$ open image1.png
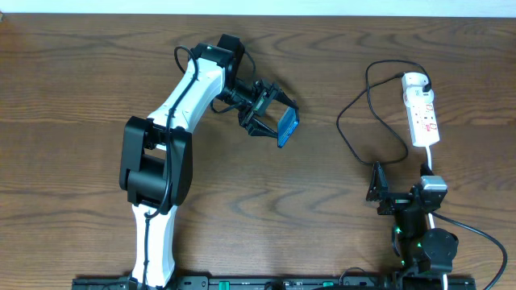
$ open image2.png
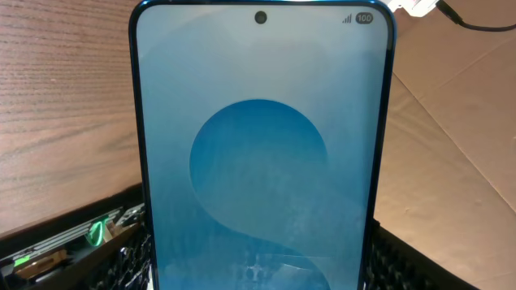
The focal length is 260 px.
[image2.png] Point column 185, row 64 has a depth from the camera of 7.3 cm.
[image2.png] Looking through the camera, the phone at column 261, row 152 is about 7.8 cm away.
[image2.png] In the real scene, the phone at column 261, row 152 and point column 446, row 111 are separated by 77.1 cm, point to point.
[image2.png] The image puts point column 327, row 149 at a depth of 7.7 cm.
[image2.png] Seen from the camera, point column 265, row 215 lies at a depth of 8.2 cm.
